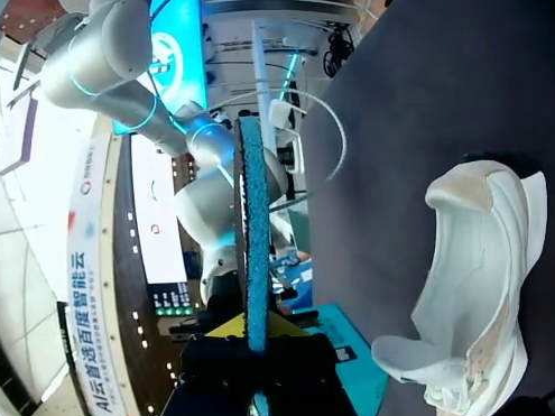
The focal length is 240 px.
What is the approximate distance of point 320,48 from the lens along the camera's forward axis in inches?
91.63

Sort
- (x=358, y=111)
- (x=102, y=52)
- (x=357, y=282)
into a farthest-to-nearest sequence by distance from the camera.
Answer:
1. (x=357, y=282)
2. (x=358, y=111)
3. (x=102, y=52)

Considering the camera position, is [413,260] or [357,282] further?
[357,282]

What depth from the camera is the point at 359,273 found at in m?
0.522

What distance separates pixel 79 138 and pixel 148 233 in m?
3.975

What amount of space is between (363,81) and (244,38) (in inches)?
127.98

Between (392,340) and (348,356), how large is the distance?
0.363 metres

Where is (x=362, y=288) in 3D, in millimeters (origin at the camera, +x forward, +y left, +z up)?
(506, -201, -185)

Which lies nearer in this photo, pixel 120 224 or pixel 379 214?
pixel 379 214

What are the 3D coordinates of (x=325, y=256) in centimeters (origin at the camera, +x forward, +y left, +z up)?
(78.1, -16.5, -16.2)

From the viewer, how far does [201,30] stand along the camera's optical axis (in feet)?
3.634

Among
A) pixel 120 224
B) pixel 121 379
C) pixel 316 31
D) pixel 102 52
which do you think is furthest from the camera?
pixel 120 224

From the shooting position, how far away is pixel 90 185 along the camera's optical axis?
5.674 m

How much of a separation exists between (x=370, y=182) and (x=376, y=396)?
1.474 feet

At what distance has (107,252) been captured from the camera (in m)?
5.738

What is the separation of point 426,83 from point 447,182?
0.667 feet

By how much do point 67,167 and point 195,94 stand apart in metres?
6.718

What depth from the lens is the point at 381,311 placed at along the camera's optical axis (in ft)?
1.350

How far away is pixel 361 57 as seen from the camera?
0.377 m

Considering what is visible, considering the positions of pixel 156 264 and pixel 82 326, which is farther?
pixel 156 264

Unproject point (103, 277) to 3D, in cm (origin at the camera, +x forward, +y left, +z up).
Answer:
(559.0, 528.4, -207.2)

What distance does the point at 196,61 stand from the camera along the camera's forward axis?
117.1 centimetres

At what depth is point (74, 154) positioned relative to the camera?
16.500 ft
